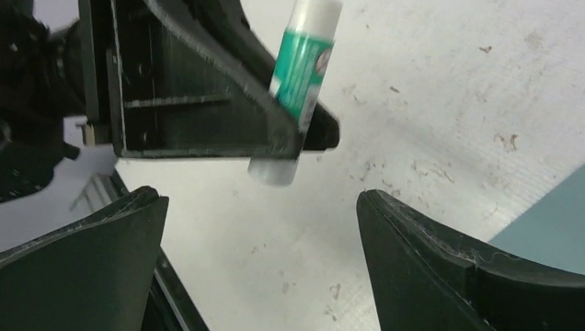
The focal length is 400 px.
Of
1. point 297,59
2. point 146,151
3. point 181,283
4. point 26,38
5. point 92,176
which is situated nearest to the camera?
point 297,59

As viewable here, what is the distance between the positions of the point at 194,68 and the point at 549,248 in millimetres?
293

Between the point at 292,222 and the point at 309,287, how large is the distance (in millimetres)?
72

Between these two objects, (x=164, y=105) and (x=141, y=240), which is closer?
(x=141, y=240)

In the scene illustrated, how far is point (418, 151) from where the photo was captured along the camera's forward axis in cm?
39.2

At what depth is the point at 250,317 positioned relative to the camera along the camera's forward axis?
445 millimetres

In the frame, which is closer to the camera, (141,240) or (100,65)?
(141,240)

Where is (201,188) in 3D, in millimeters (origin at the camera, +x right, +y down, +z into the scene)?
(-128, 31, 557)

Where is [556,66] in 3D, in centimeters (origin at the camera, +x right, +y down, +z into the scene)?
(22.3, -8.4, 34.5)

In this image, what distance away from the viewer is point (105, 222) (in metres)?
0.100

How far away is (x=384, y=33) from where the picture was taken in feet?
1.500

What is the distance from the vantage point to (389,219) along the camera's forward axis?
4.60 inches

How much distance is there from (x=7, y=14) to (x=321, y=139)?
174mm

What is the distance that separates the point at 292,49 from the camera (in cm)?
14.5

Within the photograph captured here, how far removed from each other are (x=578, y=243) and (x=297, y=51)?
276mm

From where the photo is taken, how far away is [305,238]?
436mm

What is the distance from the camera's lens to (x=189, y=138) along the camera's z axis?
0.169 metres

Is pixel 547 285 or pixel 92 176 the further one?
pixel 92 176

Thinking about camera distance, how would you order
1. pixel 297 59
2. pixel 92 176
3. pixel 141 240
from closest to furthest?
pixel 141 240 < pixel 297 59 < pixel 92 176

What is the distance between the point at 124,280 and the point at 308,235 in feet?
1.099

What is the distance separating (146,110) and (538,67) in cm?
33.6

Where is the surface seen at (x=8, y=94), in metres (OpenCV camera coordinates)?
(-0.166, -0.042, 0.220)

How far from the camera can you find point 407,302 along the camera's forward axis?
10.5cm
